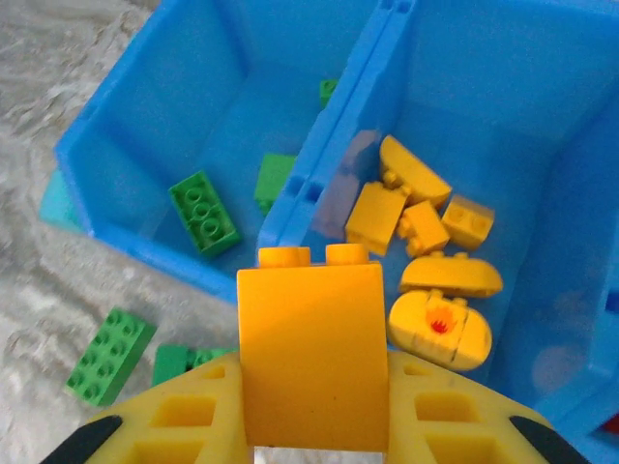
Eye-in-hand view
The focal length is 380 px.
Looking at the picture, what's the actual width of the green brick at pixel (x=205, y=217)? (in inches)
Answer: The green brick at pixel (x=205, y=217): about 1.3 inches.
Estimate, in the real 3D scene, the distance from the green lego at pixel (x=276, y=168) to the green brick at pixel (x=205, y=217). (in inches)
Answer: Just about 2.6 inches.
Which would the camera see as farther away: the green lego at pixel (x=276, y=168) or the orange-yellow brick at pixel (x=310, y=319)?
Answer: Looks like the green lego.
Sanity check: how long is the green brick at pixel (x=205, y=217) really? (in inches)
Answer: About 2.7 inches, I think.
